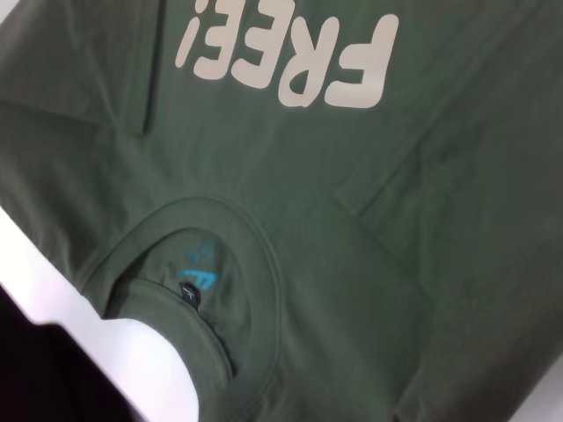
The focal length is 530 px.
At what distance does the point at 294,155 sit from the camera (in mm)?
327

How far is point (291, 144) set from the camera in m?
0.329

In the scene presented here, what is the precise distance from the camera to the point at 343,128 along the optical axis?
0.309 metres

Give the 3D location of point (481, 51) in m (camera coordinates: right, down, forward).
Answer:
(0.094, -0.078, 0.260)

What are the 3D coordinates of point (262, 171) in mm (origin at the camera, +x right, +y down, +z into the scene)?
(-16, -26, 339)

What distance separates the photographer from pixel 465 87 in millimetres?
264

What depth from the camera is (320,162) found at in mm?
316

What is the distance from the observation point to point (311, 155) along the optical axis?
0.320m

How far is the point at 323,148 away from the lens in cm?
31.6

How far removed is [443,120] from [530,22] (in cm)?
5.8

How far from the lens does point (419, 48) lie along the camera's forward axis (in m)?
0.282

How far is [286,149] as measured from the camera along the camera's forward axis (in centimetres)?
33.0

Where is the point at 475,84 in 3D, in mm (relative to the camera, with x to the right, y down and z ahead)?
(92, -63, 262)
